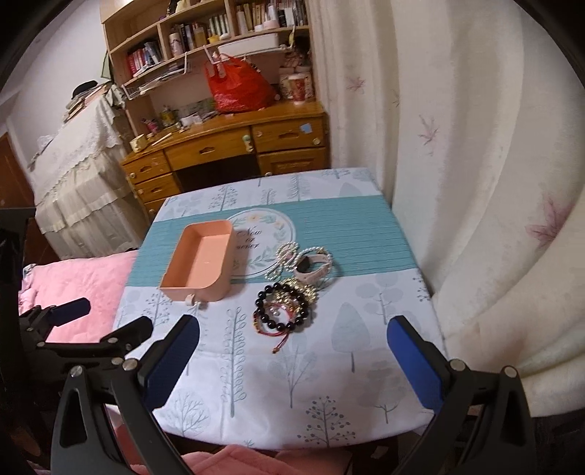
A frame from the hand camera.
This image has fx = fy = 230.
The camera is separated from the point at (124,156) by 105.3 cm.
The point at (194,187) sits 119.4 cm from the camera.
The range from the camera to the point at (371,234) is 45.3 cm.
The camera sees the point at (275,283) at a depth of 38.4 cm.
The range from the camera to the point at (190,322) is 10.0 cm.
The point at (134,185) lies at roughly 108.1 cm from the camera.
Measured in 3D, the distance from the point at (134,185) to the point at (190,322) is 142.7 cm.
